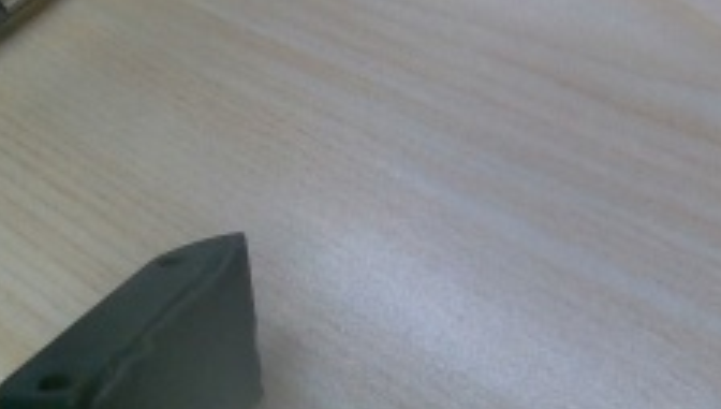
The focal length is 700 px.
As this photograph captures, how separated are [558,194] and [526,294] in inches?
0.91

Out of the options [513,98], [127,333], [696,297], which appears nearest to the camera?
[127,333]

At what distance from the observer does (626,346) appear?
12.1 cm

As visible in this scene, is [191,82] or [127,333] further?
[191,82]

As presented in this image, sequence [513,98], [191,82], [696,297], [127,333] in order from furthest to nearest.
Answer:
[191,82], [513,98], [696,297], [127,333]

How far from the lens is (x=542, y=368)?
123mm

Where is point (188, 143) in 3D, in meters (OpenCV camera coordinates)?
(-0.038, -0.014, 0.169)

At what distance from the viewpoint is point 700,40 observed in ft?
0.49

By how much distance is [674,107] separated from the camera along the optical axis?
14.3cm

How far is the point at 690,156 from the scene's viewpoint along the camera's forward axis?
5.39 inches

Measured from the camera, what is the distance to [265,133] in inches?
6.51

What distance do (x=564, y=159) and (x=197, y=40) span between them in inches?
3.86

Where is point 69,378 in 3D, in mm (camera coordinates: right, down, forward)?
(-26, 16, 70)

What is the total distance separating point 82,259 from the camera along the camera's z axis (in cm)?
16.0

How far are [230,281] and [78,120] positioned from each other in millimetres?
104

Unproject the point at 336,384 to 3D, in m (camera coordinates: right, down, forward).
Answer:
(-0.004, 0.033, 0.131)

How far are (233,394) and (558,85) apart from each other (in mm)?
98

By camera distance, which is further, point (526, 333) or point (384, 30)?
point (384, 30)

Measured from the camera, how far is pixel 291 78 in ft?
0.56

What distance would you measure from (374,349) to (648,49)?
91 mm

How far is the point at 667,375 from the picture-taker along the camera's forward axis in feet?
0.38

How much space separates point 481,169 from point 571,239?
0.082ft

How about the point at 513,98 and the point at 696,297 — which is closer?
the point at 696,297
